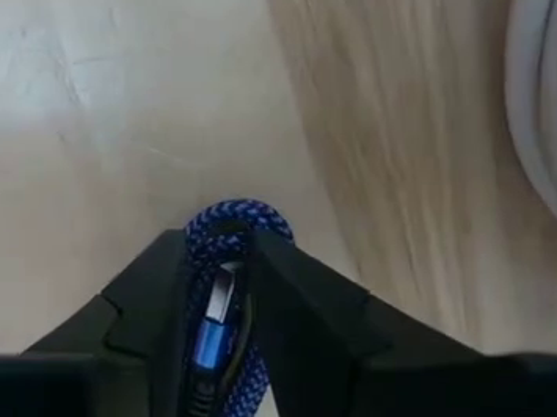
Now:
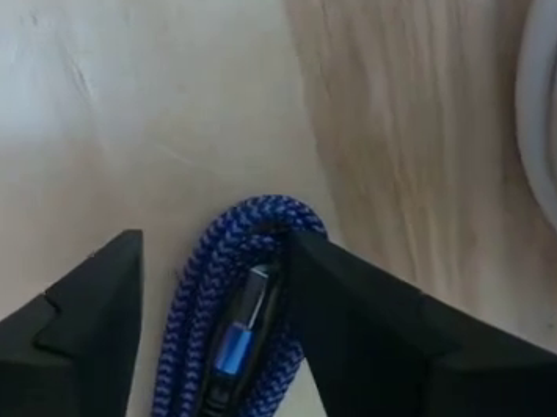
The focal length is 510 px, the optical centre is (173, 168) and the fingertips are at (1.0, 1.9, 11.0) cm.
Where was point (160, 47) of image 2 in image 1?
[146, 51]
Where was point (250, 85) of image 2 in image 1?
[236, 83]
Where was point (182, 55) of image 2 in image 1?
[168, 58]
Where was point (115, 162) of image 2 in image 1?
[107, 163]
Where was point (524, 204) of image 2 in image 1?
[520, 186]
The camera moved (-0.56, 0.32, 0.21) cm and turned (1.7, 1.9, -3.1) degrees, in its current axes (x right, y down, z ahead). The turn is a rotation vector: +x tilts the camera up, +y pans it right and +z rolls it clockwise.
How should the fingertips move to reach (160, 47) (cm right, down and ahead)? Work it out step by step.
In image 1: (146, 51)
Lens distortion: small
Corrected for the turn = (146, 51) rotated by (-1.7, -1.9, 3.1) degrees = (135, 65)
Disparity in x = 135 - 160 = -25 px
Pixels from centre = 135 - 173 = -38 px
Depth = (focal length × move right - pixels from centre × move ahead) / disparity = (510 × (-0.56) - (-38) × 0.21) / (-25) = (-285.6 - (-7.98)) / (-25) = -277.62 / (-25) = 11.1 cm
Right of the camera = (x - centre x) × depth / focal length = (160 - 173) × 11.1 / 510 = -0.3 cm
Down from the camera = (y - centre y) × depth / focal length = (47 - 168) × 11.1 / 510 = -2.6 cm
From the fingertips = (right, down, depth) - fingertips = (-0.3, -2.6, 11.1) - (1.0, 1.9, 11.0) = (-1.3, -4.5, 0.1) cm
Between the fingers? no
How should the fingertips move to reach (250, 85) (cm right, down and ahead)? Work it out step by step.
In image 1: (236, 83)
Lens distortion: small
Corrected for the turn = (236, 83) rotated by (-1.7, -1.9, 3.1) degrees = (223, 102)
Disparity in x = 223 - 250 = -27 px
Pixels from centre = 223 - 173 = 50 px
Depth = (focal length × move right - pixels from centre × move ahead) / disparity = (510 × (-0.56) - 50 × 0.21) / (-27) = (-285.6 - 10.5) / (-27) = -296.1 / (-27) = 11.0 cm
Right of the camera = (x - centre x) × depth / focal length = (250 - 173) × 11.0 / 510 = 1.7 cm
Down from the camera = (y - centre y) × depth / focal length = (85 - 168) × 11.0 / 510 = -1.8 cm
From the fingertips = (right, down, depth) - fingertips = (1.7, -1.8, 11.0) - (1.0, 1.9, 11.0) = (0.7, -3.7, 0.0) cm
Between the fingers? no
